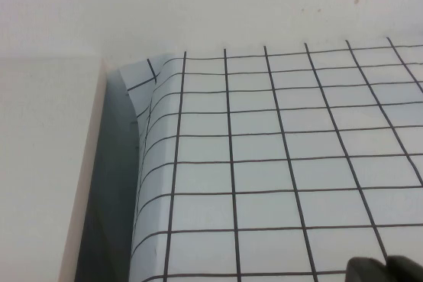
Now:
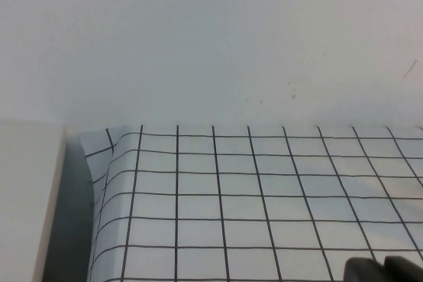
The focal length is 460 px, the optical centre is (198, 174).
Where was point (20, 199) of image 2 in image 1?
[60, 127]
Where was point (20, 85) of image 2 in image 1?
[53, 13]
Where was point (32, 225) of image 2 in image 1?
[73, 150]
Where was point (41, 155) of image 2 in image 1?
[80, 86]
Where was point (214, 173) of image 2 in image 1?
[270, 89]
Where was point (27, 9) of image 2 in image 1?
out of view
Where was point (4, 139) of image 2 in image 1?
[41, 74]
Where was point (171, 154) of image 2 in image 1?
[219, 76]
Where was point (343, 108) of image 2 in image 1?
[415, 12]
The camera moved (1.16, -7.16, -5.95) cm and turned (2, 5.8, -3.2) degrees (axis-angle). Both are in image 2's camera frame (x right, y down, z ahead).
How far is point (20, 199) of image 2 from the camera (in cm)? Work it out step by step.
Same point in image 1: (60, 127)
Lens distortion: small
With the camera's turn undone = (60, 127) rotated by (-2, -5.8, 3.2) degrees = (11, 133)
Parallax in y = 133 − 199 = -66 px
Pixels from centre = 133 − 174 = -41 px
Depth = (focal length × move down − pixels from centre × move ahead) / parallax = (460 × (-7.16) − (-41) × (-5.95)) / (-66) = (-3293.6 − 243.95) / (-66) = -3537.55 / (-66) = 53.6 cm
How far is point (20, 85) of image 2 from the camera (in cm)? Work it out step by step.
Same point in image 1: (53, 13)
Lens distortion: small
With the camera's turn undone = (53, 13) rotated by (-2, -5.8, 3.2) degrees = (11, 16)
Parallax in y = 16 − 85 = -69 px
Pixels from centre = 16 − 174 = -158 px
Depth = (focal length × move down − pixels from centre × move ahead) / parallax = (460 × (-7.16) − (-158) × (-5.95)) / (-69) = (-3293.6 − 940.1) / (-69) = -4233.7 / (-69) = 61.4 cm
